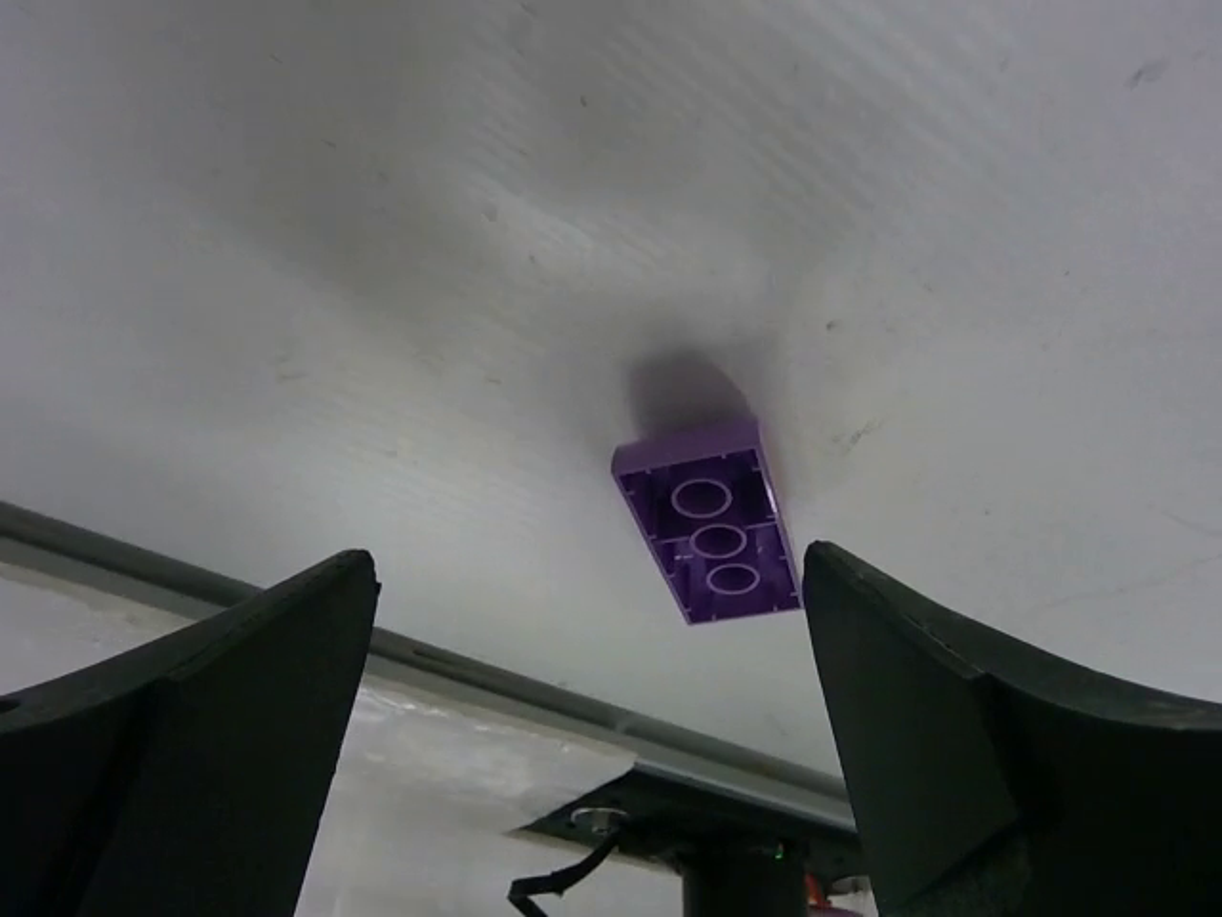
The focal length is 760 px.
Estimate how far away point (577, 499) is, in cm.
20.1
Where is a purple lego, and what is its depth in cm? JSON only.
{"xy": [697, 486], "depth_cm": 16.8}
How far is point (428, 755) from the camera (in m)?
0.323
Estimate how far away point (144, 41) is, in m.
0.121
